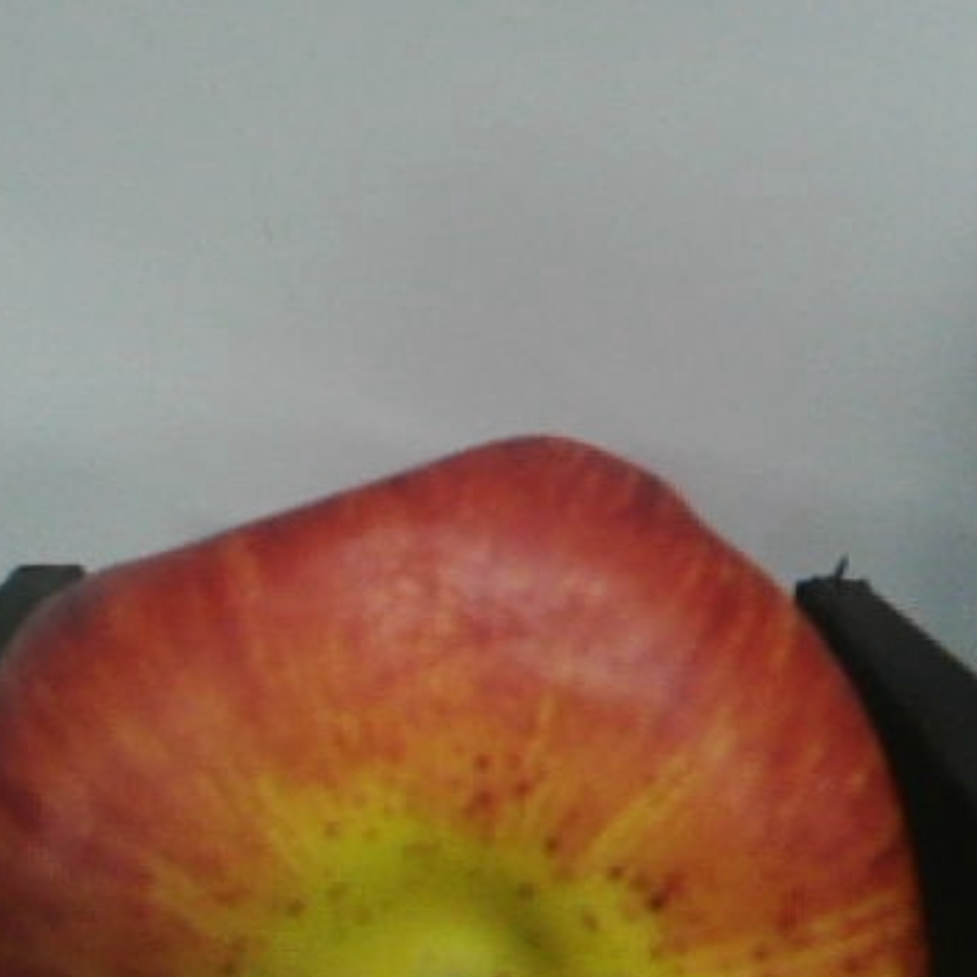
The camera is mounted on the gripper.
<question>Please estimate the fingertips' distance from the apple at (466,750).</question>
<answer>1.5 inches</answer>
